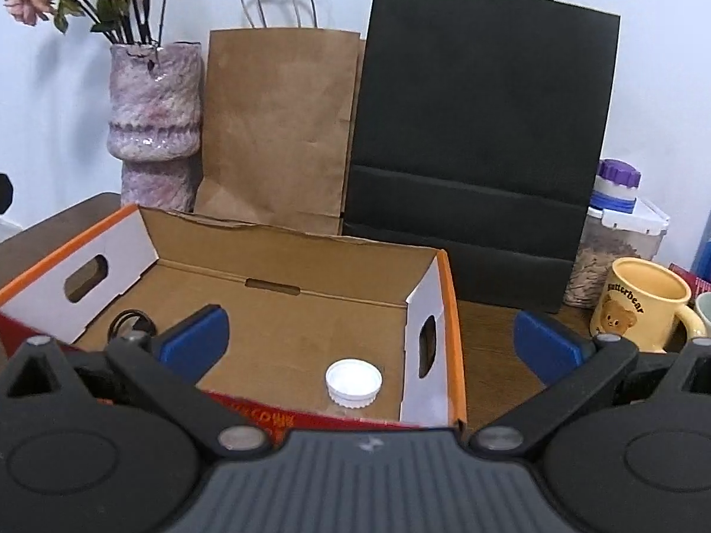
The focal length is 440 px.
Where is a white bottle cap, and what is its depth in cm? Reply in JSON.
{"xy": [353, 380], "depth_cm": 30.3}
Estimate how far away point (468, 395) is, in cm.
31.8
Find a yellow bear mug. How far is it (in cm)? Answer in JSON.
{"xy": [645, 304], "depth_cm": 34.4}
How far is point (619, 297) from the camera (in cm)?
36.6
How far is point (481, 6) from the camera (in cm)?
38.0
